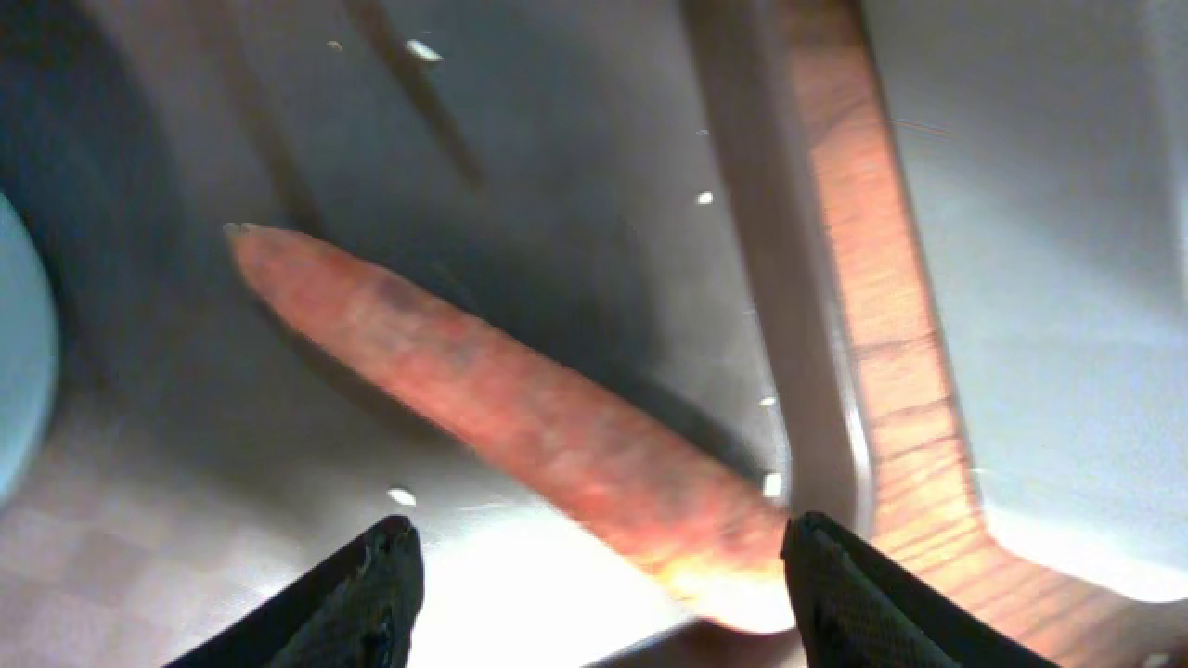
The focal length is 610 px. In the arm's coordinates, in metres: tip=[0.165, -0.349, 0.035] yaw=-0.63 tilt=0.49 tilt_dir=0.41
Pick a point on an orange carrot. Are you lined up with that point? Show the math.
Orange carrot: at (654, 498)
Spot straight below the gripper: (556, 494)
Gap right in the image ~ 0.019 m
Gap up in the image ~ -0.001 m
Image right, in the arm's axes = (cos(yaw), sin(yaw)) = (cos(-0.63), sin(-0.63)) = (0.808, -0.589)
Image up, in the arm's axes = (-sin(yaw), cos(yaw)) = (0.589, 0.808)
Move = gap right * image right + gap up * image up = 0.019 * (0.808, -0.589) + (-0.001) * (0.589, 0.808) = (0.015, -0.012) m
Goal = tip + move = (0.165, -0.349) + (0.015, -0.012) = (0.180, -0.361) m
Distance to move = sqrt(0.015**2 + (-0.012)**2) = 0.019 m
Lined up (within 0.02 m)? 0.019 < 0.02, so yes
